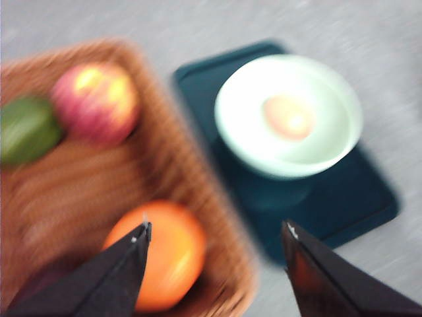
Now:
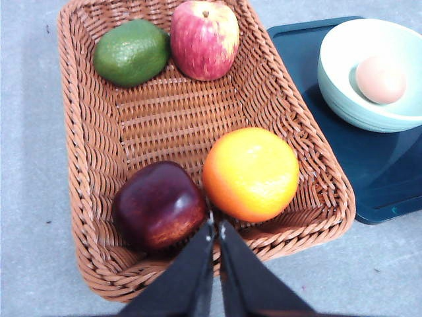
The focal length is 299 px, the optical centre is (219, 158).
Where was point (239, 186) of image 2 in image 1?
hidden
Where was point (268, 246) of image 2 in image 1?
out of view
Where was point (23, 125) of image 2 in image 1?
out of view
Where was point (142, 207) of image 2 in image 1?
out of view
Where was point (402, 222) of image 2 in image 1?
hidden
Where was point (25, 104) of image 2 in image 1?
out of view
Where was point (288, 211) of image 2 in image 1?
[202, 277]
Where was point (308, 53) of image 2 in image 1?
hidden
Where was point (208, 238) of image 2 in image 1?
on the gripper
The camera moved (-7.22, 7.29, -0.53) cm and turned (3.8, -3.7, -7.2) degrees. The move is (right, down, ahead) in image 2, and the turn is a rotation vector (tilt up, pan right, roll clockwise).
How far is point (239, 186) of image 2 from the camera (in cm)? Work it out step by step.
Match in image 1: hidden, so can't triangulate
Estimated depth ≈ 21.6 cm
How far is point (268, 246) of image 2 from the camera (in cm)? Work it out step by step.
Match in image 1: out of view, so can't triangulate
Estimated depth ≈ 20.1 cm
